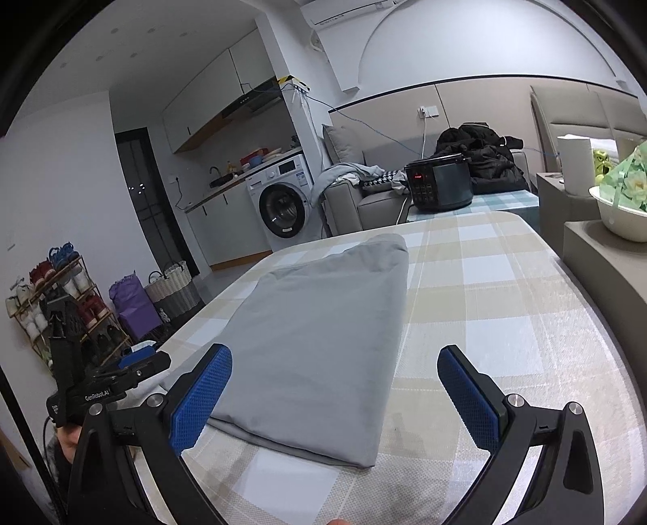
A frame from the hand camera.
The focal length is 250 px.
Q: Which lies at a shorter distance from the camera: the point at (428, 104) or the point at (330, 409)?
[A] the point at (330, 409)
[B] the point at (428, 104)
A: [A] the point at (330, 409)
Q: Which lies at a shorter distance from the camera: the point at (169, 223) or the point at (386, 431)?
[A] the point at (169, 223)
[B] the point at (386, 431)
A: [B] the point at (386, 431)
Q: Which lies at a shorter distance from the camera: the point at (537, 238) or the point at (433, 355)?
[A] the point at (433, 355)
[B] the point at (537, 238)
A: [A] the point at (433, 355)
